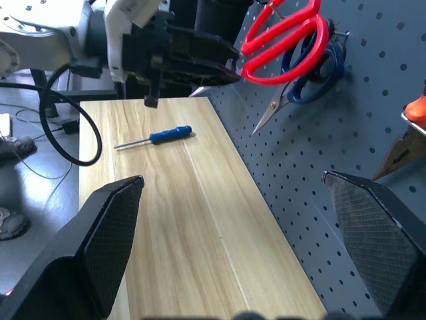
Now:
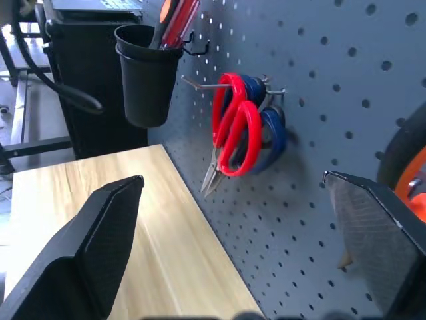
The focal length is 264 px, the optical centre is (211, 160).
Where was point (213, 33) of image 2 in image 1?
out of view
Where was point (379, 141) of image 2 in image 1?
out of view
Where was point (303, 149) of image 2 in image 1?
[357, 85]
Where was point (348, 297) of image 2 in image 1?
hidden
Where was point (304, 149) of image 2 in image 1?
[358, 85]
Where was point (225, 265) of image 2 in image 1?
[260, 199]
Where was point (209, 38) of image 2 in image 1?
out of view
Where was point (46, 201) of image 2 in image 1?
[108, 127]
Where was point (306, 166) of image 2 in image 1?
[357, 100]
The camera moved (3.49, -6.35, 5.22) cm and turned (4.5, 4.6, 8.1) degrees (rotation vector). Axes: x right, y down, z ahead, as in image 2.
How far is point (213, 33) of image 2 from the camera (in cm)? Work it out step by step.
Same point in image 1: out of view, so can't triangulate
Depth by eye: about 31.6 cm
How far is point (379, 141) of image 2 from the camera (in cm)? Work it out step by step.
Same point in image 1: out of view, so can't triangulate
Depth by eye: about 17.2 cm
